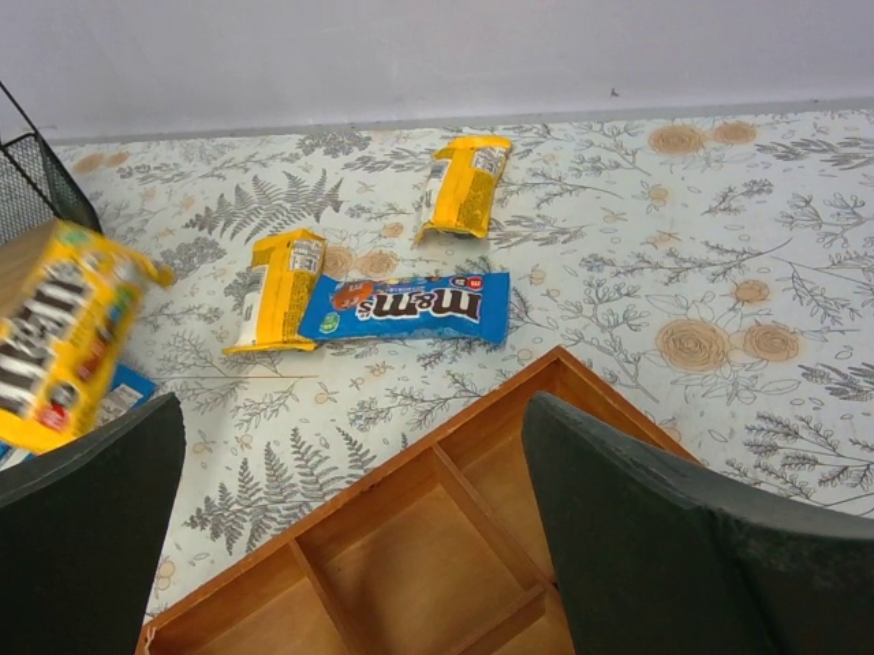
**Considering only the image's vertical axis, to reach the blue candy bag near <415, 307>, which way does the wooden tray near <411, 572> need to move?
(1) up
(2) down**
(1)

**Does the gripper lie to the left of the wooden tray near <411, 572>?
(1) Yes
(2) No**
(1)

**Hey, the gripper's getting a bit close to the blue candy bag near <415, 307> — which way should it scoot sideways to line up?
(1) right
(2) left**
(1)

